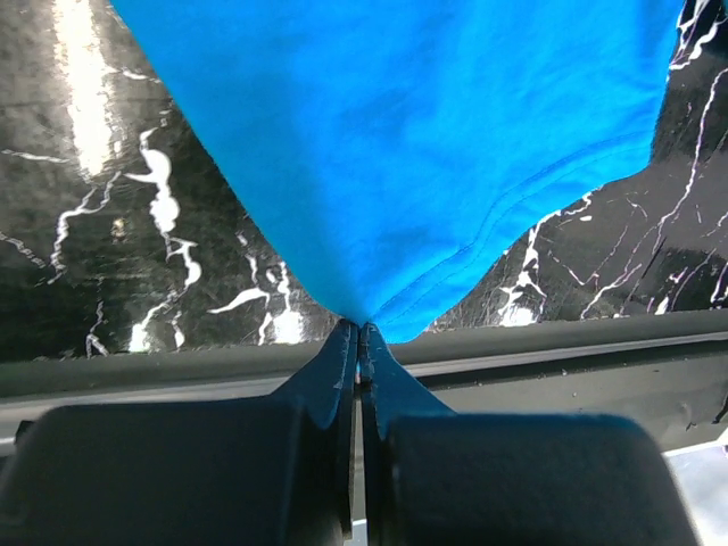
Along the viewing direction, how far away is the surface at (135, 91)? ~5.1 inches.
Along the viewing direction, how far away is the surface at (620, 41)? ~6.4 inches.
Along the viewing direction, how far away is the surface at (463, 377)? ~10.1 inches.
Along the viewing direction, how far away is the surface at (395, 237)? ~6.9 inches.
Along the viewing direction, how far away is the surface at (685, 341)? ~12.0 inches.
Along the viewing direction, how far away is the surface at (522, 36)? ~5.9 inches.
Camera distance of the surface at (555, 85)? ~6.5 inches.
